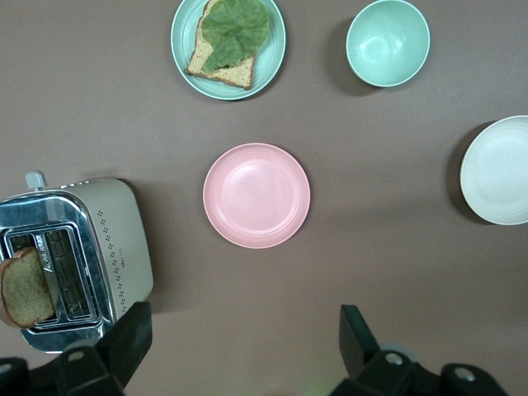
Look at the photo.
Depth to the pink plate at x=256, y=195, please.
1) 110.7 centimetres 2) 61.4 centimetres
2)

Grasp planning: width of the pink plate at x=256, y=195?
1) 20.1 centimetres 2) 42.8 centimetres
1)

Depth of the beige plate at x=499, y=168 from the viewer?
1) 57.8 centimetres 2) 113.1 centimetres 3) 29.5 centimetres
1)

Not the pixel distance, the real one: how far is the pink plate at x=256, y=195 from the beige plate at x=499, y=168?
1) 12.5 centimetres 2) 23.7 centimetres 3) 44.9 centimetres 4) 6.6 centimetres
3)

